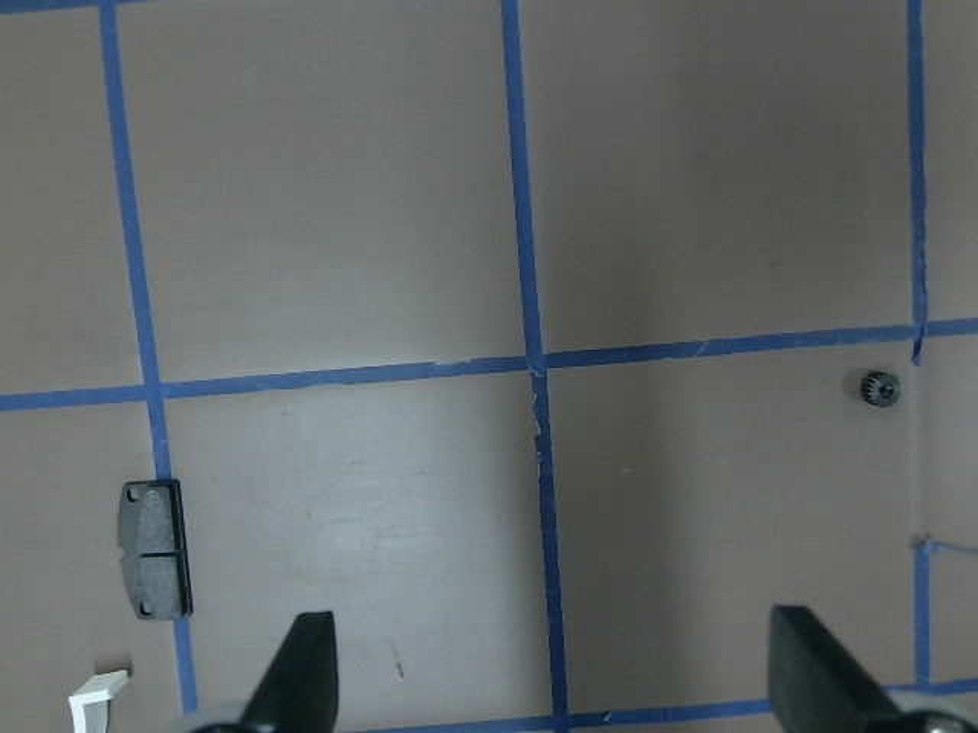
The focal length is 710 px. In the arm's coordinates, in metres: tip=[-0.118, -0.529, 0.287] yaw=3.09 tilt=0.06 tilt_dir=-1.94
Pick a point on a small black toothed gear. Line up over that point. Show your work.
Small black toothed gear: at (880, 385)
Going straight down, the gripper lands at: (508, 435)
Error right in the image ≈ 0.234 m
Error up in the image ≈ 0.027 m
Image right, in the arm's axes = (cos(yaw), sin(yaw)) = (cos(3.09), sin(3.09)) = (-0.999, 0.052)
Image up, in the arm's axes = (-sin(yaw), cos(yaw)) = (-0.052, -0.999)
Move = error right * image right + error up * image up = 0.234 * (-0.999, 0.052) + 0.027 * (-0.052, -0.999) = (-0.235, -0.015) m
Target = tip + move = (-0.118, -0.529) + (-0.235, -0.015) = (-0.353, -0.544) m
Length of the move = sqrt((-0.235)^2 + (-0.015)^2) = 0.235 m
Lined up before moving (within 0.02 m)? 0.235 >= 0.02, so no
